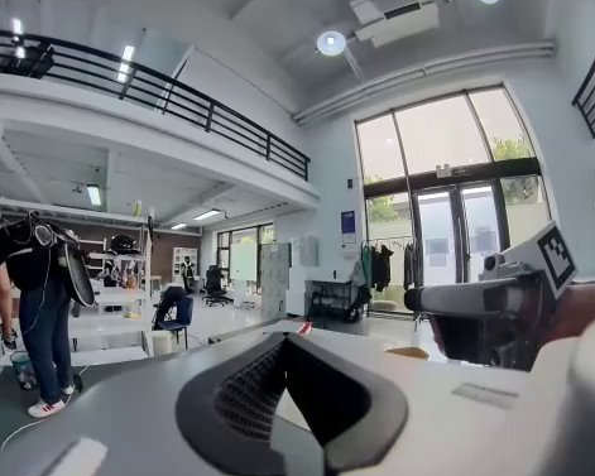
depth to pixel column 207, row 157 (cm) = 230.6
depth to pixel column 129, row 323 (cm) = 157.0
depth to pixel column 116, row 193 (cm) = 306.9
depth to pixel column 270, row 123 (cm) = 379.2
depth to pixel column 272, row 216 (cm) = 516.4
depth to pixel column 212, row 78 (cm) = 267.4
